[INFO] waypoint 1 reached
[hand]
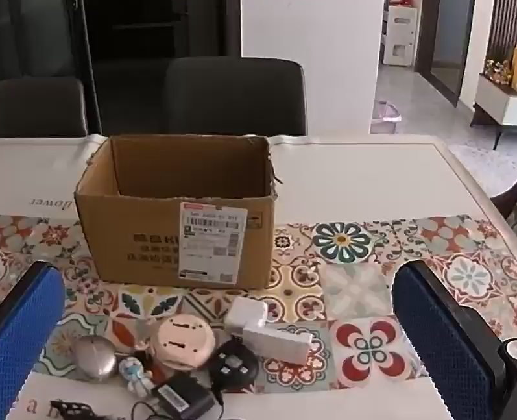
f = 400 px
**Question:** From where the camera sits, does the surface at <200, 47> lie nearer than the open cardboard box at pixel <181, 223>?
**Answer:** nope

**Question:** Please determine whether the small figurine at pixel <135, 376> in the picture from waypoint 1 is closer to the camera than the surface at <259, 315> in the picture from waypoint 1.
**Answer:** yep

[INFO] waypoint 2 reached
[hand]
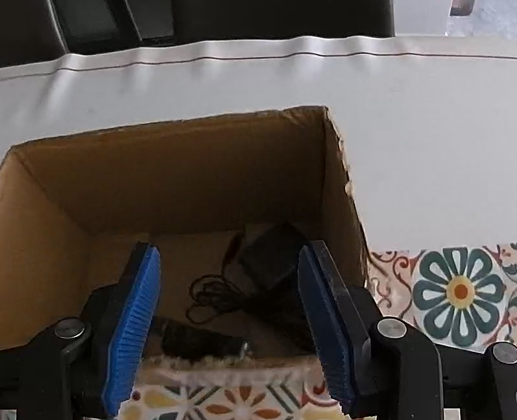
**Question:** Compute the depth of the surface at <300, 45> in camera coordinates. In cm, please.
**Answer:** 48.2

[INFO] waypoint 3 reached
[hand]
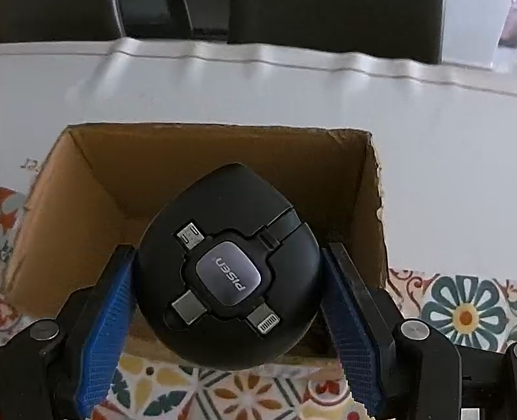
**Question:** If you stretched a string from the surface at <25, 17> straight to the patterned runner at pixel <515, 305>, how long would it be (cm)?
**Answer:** 92.2

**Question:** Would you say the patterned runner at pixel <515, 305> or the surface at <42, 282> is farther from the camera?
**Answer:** patterned runner at pixel <515, 305>

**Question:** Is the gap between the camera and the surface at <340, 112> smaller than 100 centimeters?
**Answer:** yep

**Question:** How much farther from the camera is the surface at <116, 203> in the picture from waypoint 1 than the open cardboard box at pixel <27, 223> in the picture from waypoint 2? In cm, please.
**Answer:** 16.2

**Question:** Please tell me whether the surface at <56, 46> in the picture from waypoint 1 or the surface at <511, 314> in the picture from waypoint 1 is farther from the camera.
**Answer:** surface at <56, 46> in the picture from waypoint 1

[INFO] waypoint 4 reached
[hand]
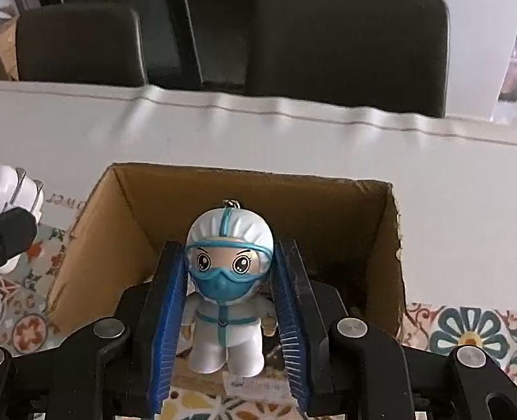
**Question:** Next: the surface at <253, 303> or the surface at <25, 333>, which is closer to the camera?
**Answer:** surface at <253, 303>

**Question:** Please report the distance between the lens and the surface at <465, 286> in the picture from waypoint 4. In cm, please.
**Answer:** 39.2

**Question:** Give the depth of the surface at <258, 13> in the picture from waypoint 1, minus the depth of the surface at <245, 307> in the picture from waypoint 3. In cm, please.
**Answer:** 136.0

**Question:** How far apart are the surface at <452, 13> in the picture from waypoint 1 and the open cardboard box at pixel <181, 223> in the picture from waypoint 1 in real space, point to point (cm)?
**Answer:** 379.7

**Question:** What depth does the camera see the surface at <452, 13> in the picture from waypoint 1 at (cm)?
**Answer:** 315.1

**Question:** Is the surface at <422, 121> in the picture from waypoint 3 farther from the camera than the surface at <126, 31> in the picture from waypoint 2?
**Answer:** nope

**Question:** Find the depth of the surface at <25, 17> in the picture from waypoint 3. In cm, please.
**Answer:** 63.9

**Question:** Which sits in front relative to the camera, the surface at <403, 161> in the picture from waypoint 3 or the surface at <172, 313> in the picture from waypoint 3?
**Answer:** surface at <172, 313> in the picture from waypoint 3

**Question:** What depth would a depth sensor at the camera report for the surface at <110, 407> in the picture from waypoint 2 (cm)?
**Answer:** 7.1

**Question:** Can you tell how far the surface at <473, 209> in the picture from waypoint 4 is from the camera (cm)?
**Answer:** 44.8

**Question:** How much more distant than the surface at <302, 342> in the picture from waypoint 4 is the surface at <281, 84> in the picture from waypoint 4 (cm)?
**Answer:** 65.5

